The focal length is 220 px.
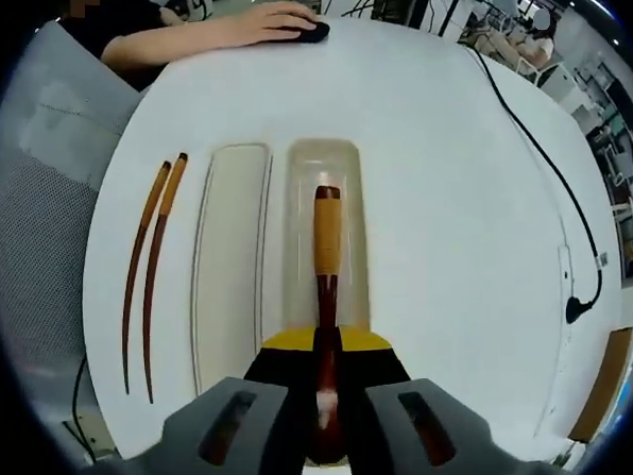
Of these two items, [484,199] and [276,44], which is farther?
[276,44]

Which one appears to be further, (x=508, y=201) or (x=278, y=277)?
(x=508, y=201)

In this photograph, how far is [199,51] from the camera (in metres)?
0.229

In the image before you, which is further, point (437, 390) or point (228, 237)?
point (228, 237)

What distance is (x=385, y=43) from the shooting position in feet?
0.783

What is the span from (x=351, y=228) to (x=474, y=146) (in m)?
0.180

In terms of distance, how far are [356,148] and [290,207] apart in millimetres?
77

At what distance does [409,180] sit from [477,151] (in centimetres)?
10.9

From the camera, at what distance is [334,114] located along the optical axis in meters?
0.190

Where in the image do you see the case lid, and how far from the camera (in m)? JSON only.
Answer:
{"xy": [231, 267], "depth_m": 0.152}

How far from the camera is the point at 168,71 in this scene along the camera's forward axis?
0.223m

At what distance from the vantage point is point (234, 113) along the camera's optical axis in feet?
0.624

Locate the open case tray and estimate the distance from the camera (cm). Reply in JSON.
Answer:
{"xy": [348, 169], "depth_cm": 16.9}

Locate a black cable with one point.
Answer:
[551, 164]

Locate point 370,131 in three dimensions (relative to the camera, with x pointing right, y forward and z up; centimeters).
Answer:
(4.9, 18.5, 9.7)

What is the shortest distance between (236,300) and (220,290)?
0.55 inches

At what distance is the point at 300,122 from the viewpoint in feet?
0.611

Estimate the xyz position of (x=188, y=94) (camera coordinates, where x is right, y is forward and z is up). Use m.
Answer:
(-0.161, 0.202, 0.175)

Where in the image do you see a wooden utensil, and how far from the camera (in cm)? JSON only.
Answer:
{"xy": [325, 239], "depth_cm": 13.1}

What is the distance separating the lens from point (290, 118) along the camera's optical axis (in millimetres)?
188

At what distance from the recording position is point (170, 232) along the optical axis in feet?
0.518

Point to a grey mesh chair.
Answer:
(47, 159)
